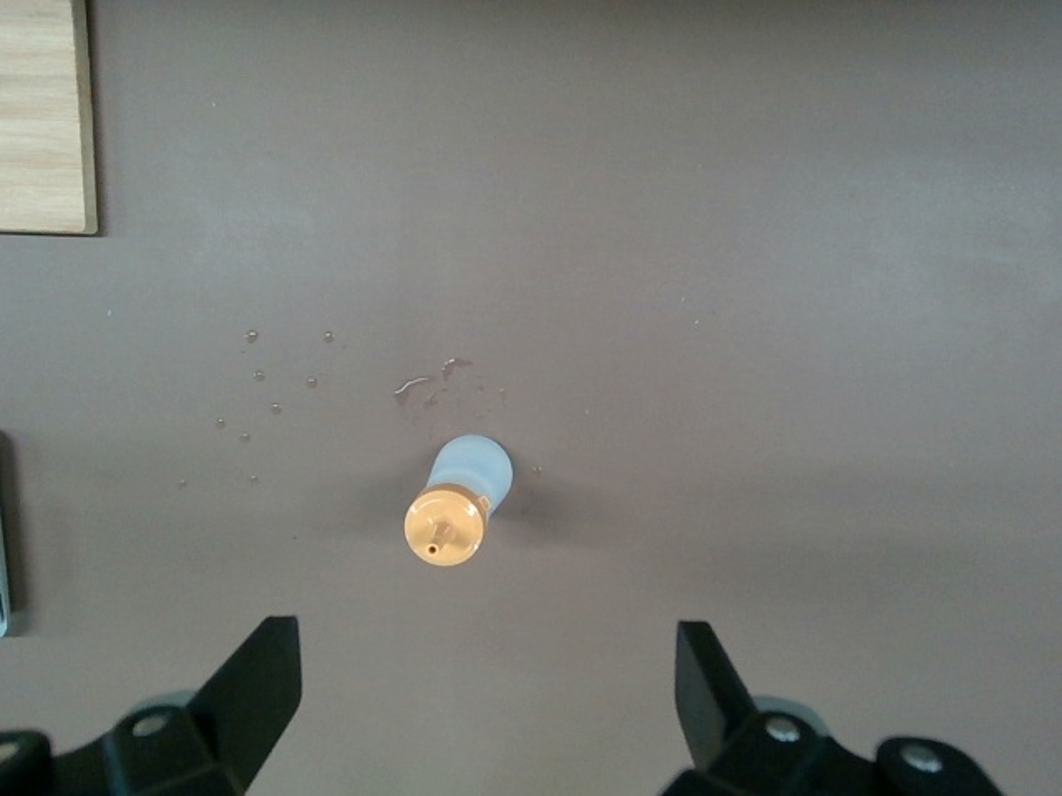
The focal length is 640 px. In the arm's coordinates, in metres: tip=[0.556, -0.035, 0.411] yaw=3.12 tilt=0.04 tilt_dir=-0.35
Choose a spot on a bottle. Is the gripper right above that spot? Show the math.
Bottle: pixel (470, 480)
Spot straight below the gripper: (537, 420)
Error right in the picture ≈ -0.045 m
Error up in the picture ≈ -0.027 m
Picture right, in the arm's axes = (cos(yaw), sin(yaw)) = (cos(3.12), sin(3.12)) = (-1.000, 0.022)
Picture up, in the arm's axes = (-sin(yaw), cos(yaw)) = (-0.022, -1.000)
Move = error right × picture right + error up × picture up = -0.045 × (-1.000, 0.022) + (-0.027) × (-0.022, -1.000) = (0.046, 0.026) m
Goal = tip + move = (0.556, -0.035) + (0.046, 0.026) = (0.602, -0.009) m
Length of the move = √(0.046² + 0.026²) = 0.053 m
Lined up (within 0.02 m)? 0.053 ≥ 0.02, so no
